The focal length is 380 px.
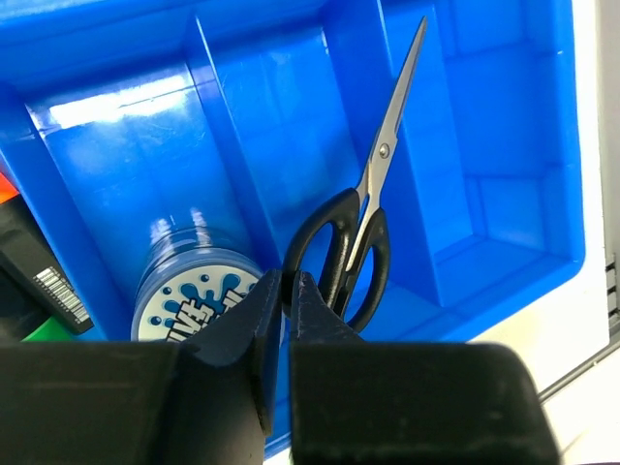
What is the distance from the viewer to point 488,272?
0.239 metres

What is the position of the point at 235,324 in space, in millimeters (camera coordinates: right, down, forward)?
(-16, 21, 91)

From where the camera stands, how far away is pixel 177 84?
0.199 metres

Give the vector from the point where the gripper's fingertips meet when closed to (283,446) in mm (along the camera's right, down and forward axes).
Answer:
(-4, 79, 24)

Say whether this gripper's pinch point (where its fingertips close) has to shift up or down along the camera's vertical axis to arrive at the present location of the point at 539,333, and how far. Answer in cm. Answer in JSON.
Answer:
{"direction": "down", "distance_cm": 7.6}

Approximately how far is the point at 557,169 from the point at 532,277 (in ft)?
0.208

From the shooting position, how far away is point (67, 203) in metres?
0.182

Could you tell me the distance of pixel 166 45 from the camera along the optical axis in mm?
178

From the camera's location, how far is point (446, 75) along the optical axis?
256mm

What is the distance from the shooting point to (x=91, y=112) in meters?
0.187

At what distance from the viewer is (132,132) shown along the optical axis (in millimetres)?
196

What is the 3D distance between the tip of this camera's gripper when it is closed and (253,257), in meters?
0.086

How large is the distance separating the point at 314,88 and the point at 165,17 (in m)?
0.101

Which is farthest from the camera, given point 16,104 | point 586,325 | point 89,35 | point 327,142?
point 586,325

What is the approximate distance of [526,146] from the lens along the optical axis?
0.223 meters

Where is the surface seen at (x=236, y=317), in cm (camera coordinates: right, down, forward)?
(-1.7, 2.1, 9.6)

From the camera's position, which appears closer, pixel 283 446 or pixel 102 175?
pixel 283 446

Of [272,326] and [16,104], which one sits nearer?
[272,326]

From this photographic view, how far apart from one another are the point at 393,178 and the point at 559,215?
10.1 centimetres

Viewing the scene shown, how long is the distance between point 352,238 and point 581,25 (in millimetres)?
291

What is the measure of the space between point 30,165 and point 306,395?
0.173 meters

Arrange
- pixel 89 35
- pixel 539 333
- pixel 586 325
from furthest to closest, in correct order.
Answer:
pixel 586 325
pixel 539 333
pixel 89 35

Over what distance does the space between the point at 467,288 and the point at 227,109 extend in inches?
6.80

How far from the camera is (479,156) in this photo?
259mm

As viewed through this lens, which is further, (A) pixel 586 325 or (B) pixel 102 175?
(A) pixel 586 325

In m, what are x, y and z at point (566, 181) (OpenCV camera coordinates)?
(0.147, -0.030, 0.210)

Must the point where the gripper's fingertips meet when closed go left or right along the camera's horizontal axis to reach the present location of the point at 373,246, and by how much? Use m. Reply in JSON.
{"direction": "right", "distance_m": 0.039}
